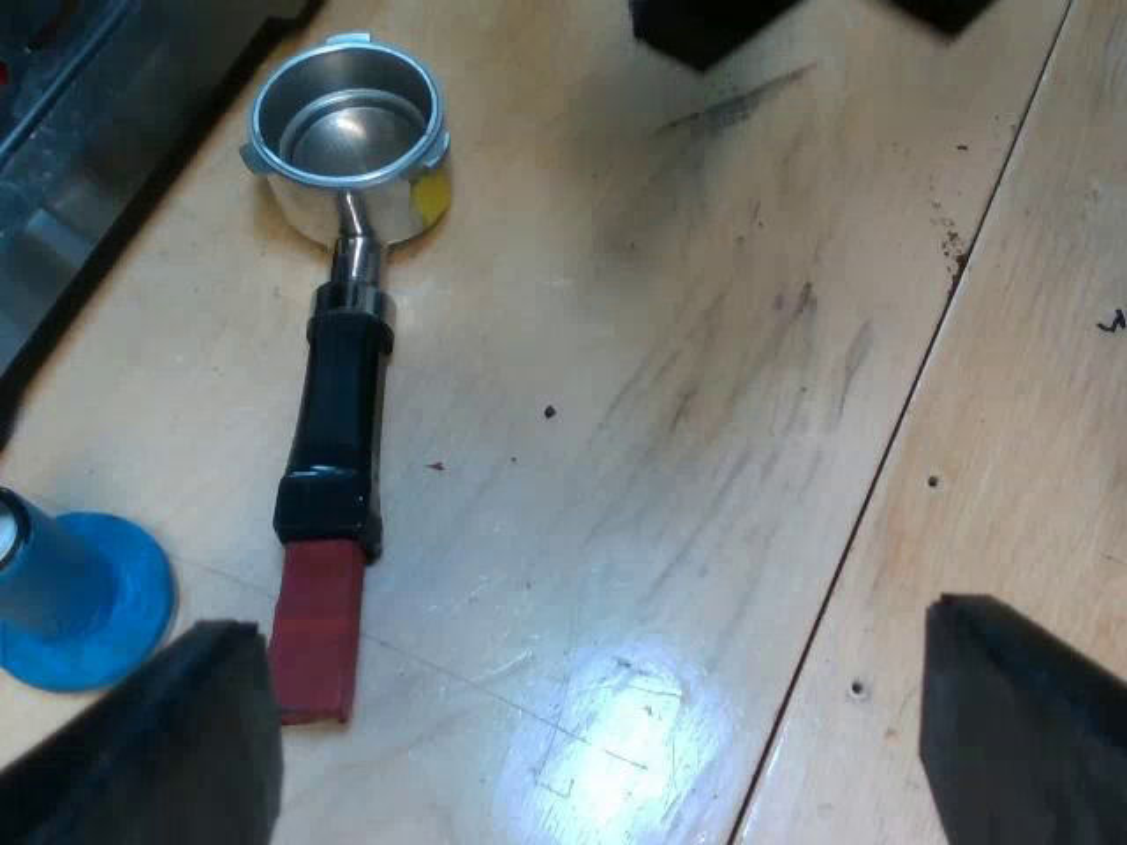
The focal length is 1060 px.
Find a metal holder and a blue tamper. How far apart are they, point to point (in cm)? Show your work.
Metal holder: pixel (340, 381), depth ≈ 31.2 cm
Blue tamper: pixel (78, 599), depth ≈ 27.2 cm
Gap in the image plane ≈ 8.1 cm
Depth gap = 31.2 - 27.2 = 4.0 cm
Distance = √(gap in the image plane² + depth gap²) = √(8.1² + 4.0²) = 9.0 cm
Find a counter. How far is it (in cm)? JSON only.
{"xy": [705, 442], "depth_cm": 33.7}
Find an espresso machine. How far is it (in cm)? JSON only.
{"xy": [71, 139], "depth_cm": 30.6}
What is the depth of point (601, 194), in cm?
37.1
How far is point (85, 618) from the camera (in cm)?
28.0
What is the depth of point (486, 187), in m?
0.369
